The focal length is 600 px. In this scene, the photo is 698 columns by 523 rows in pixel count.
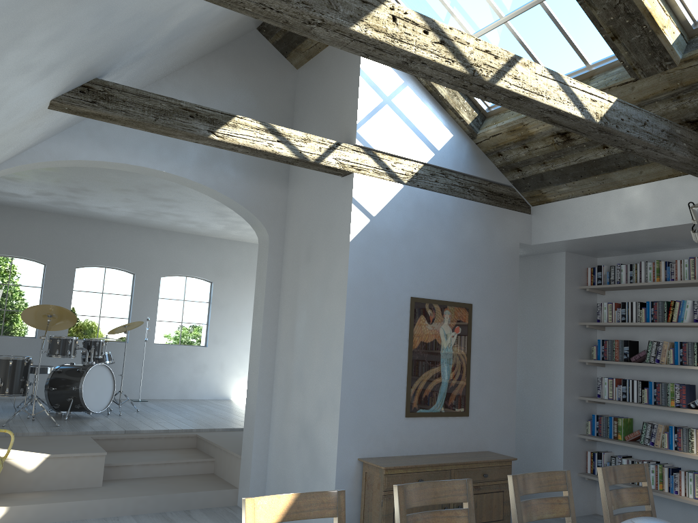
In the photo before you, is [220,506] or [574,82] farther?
[220,506]

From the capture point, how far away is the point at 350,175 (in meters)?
5.22

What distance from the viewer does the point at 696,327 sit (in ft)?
19.1

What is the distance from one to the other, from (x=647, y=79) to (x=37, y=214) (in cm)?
887

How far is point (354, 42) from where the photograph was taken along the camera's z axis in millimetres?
2963

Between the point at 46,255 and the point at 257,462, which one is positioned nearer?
the point at 257,462

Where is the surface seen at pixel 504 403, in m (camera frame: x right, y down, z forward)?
(1.51, 1.38, 5.88)

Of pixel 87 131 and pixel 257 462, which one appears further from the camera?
pixel 257 462

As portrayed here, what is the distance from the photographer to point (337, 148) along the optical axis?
5114mm

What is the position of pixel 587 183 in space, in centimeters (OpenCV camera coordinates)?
(223, -73, 563)

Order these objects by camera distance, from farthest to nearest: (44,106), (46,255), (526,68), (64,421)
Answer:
(46,255), (64,421), (44,106), (526,68)

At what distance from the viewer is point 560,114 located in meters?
3.70

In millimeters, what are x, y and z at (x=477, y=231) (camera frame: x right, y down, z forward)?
(1250, -289, 5882)

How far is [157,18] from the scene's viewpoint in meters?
3.66

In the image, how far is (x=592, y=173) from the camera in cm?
549

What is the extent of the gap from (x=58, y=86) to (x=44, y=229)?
21.9 ft

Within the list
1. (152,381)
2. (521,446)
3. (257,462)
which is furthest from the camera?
(152,381)

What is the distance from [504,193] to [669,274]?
5.83 ft

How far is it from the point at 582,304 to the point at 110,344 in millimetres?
7426

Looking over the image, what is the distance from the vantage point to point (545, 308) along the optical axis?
21.9ft

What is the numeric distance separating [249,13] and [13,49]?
108 cm

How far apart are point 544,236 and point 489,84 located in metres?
3.15

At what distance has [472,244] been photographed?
5827 millimetres
